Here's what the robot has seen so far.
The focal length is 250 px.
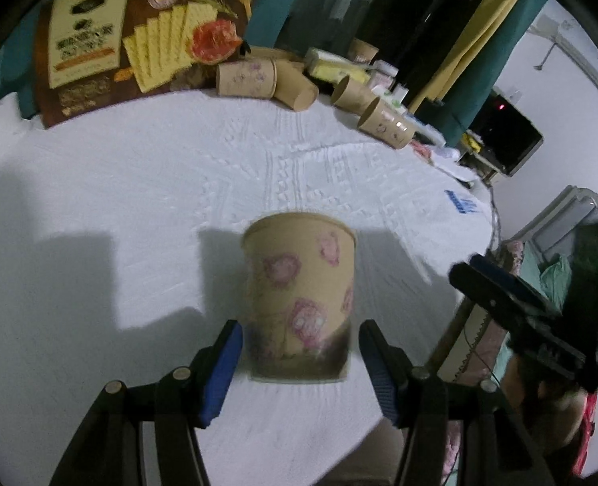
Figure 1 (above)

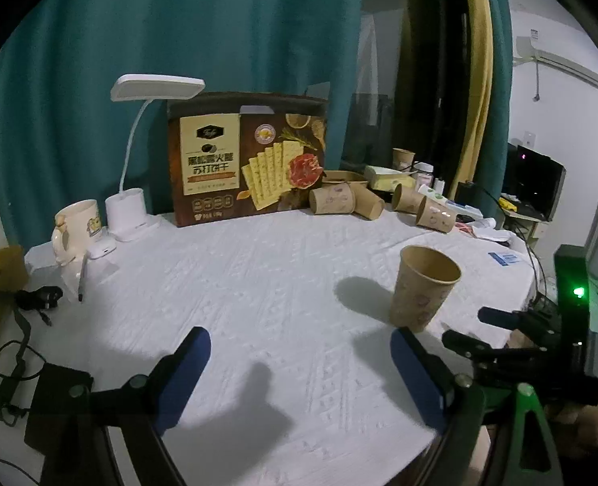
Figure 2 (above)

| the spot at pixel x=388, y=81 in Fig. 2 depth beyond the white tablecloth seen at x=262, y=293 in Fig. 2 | 87.2 cm. |
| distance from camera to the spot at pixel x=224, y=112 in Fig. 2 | 39.5 cm. |
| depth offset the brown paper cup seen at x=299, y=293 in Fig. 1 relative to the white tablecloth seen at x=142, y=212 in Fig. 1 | -6.1 cm. |
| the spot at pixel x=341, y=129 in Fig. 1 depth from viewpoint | 37.7 cm. |
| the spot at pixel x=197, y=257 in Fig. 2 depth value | 36.5 cm. |
